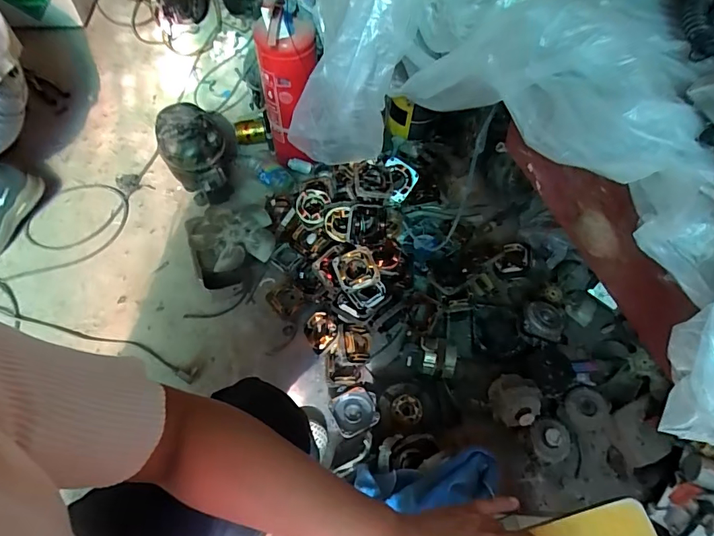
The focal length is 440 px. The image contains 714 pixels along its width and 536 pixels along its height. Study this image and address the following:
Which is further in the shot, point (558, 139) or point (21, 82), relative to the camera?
point (21, 82)

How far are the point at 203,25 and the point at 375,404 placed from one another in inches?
48.98

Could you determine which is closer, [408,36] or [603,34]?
[603,34]

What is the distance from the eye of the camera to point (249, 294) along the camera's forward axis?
99.7 centimetres

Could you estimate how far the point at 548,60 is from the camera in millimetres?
370

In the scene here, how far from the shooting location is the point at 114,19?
1416mm

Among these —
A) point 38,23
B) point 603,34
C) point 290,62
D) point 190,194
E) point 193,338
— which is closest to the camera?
point 603,34

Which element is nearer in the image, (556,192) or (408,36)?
(556,192)

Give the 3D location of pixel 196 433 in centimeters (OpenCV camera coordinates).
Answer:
(-13.2, 13.6, 36.5)

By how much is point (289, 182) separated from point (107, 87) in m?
0.619

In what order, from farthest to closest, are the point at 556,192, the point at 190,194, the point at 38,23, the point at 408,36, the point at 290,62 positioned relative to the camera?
the point at 38,23 > the point at 190,194 > the point at 290,62 > the point at 408,36 > the point at 556,192

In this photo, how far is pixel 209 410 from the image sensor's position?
15.12 inches

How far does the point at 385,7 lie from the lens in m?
0.490

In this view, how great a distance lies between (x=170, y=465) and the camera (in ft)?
1.175

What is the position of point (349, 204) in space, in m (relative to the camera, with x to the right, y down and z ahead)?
(-0.015, -0.132, 0.921)

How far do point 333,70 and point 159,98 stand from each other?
2.801 feet

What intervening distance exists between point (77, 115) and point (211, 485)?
118.3 centimetres

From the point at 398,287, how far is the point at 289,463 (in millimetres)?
639

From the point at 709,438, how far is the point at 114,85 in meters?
1.448

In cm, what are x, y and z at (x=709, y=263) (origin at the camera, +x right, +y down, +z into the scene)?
(24.2, -0.3, 30.5)

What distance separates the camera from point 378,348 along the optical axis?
0.971 m

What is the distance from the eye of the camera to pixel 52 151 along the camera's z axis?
1.123 metres

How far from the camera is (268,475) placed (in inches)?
14.18
